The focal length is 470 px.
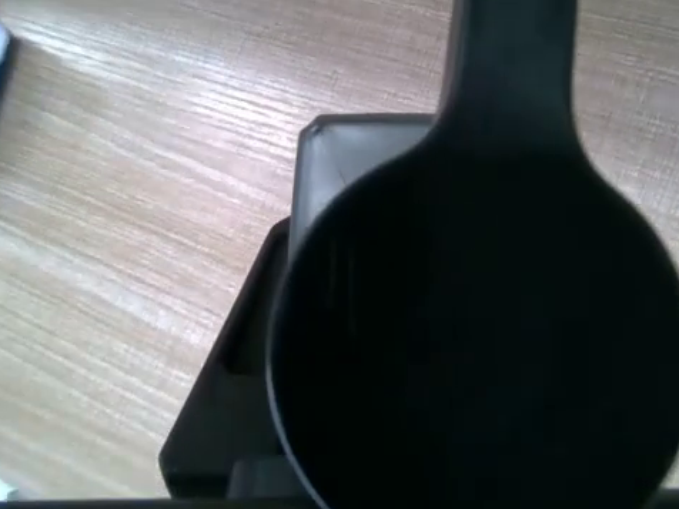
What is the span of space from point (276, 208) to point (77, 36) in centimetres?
15.9

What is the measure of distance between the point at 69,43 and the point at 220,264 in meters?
0.160

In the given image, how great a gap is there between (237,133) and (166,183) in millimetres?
47

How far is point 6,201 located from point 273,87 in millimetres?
171

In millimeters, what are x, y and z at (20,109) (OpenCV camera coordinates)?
(-186, -85, 268)

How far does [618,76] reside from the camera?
20.7 cm

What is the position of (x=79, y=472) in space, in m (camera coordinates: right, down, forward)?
(-0.141, 0.118, 0.249)

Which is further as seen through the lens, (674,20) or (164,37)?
(164,37)

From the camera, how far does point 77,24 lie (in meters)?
0.264

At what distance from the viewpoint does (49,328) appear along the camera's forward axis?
25.7 centimetres

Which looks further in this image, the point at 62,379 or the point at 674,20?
the point at 62,379

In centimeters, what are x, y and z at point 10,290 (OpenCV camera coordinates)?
(-18.8, 2.0, 26.3)

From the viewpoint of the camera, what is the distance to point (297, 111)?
0.235 m

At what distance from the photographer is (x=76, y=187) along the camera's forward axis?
258mm

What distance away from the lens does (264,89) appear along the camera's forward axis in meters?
0.240

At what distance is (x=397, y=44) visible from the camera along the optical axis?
228mm

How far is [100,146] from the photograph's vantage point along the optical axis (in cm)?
25.6

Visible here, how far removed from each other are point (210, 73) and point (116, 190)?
3.21 inches

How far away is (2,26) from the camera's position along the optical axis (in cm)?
25.8
